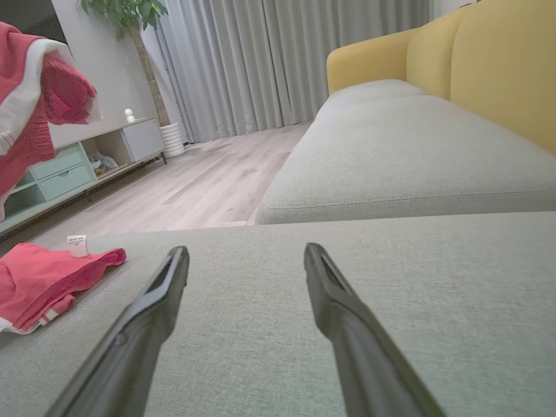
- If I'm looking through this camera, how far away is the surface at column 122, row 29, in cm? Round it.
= 290
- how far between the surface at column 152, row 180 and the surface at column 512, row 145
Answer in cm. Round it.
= 247
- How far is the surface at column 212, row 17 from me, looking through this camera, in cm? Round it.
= 333
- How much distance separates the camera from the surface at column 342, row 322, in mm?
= 74
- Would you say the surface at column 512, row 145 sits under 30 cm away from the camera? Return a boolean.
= false
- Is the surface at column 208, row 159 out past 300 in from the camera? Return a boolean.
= false
